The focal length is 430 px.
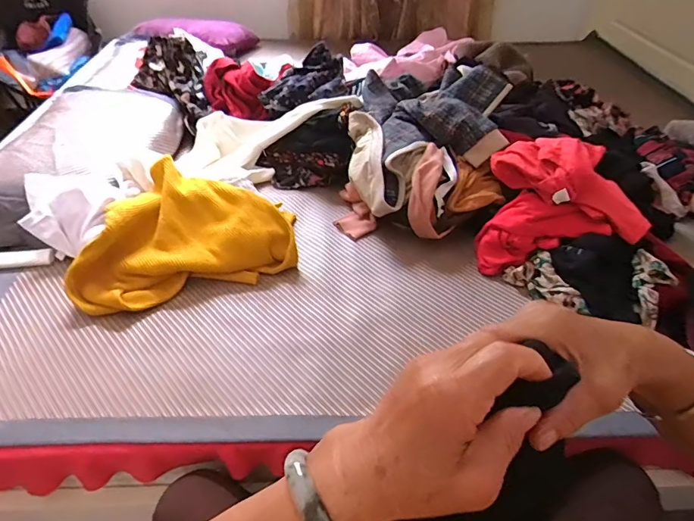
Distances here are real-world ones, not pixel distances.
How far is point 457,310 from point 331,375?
26.8 cm

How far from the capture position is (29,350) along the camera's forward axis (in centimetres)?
72.3

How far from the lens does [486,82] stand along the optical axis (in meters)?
0.966

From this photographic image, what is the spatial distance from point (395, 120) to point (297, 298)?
0.462 m

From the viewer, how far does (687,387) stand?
0.958 feet

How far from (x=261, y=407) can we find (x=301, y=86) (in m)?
0.788

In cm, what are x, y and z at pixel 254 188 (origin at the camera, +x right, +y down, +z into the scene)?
(-21.3, -16.8, 100.5)

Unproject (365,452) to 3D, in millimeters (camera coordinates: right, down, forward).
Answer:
(10, 106, 239)

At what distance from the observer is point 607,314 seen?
0.729 meters

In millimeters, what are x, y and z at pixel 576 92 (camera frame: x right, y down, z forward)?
(586, -430, 1106)

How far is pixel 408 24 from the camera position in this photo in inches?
67.58

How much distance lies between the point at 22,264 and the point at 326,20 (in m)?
1.449

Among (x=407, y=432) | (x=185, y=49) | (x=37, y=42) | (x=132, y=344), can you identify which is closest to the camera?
(x=407, y=432)

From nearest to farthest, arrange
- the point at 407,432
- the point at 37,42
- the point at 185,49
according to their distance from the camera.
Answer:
the point at 407,432
the point at 185,49
the point at 37,42

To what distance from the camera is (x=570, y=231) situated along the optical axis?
2.551ft

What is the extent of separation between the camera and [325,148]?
1022 mm

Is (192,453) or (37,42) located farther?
(37,42)

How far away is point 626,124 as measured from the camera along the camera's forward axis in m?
1.026

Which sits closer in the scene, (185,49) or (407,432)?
(407,432)

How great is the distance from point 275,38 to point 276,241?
1.345 meters

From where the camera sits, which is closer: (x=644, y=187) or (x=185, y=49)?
(x=644, y=187)

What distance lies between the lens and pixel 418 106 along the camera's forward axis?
0.952m

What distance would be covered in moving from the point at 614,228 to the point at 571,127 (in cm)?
42.4
